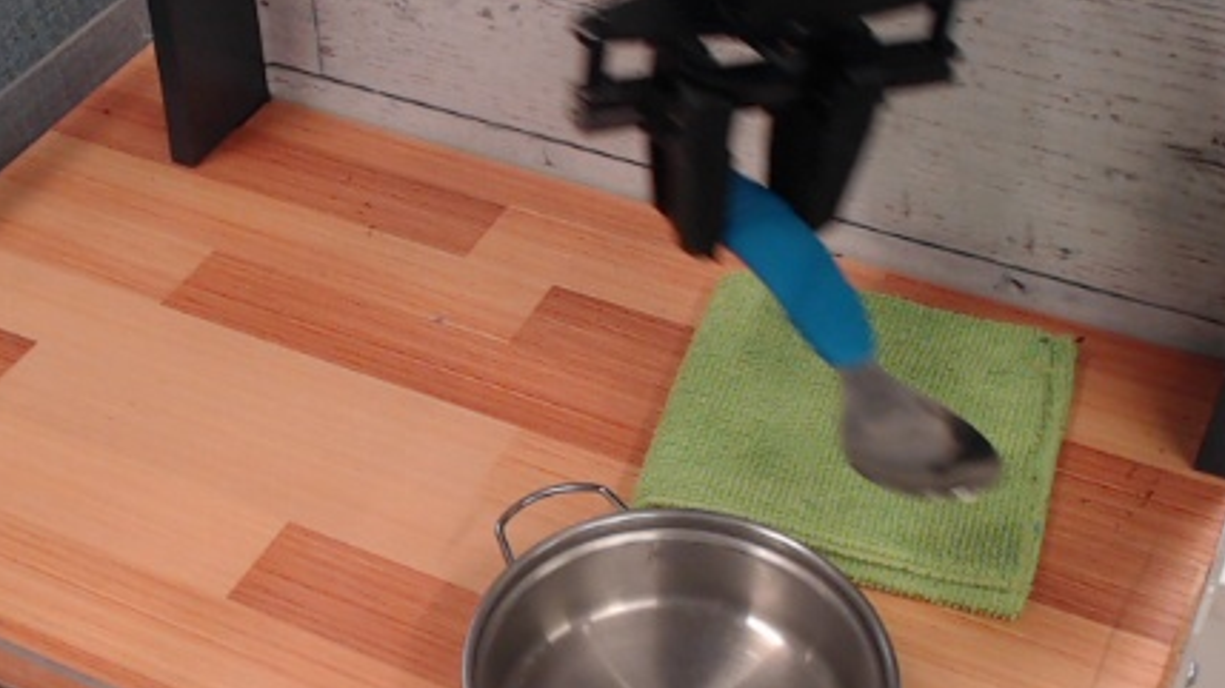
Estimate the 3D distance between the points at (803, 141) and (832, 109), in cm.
1.9
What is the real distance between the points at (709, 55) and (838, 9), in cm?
3.2
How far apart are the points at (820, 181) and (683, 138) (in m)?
0.044
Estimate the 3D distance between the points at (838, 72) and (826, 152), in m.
0.021
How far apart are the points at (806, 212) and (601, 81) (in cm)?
7.4
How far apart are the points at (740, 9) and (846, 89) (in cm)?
3.8
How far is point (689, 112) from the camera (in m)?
0.423
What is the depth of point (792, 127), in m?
0.461
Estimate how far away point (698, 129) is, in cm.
42.6
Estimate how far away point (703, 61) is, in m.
0.424
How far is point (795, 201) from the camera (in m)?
0.467
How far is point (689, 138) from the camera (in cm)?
42.7
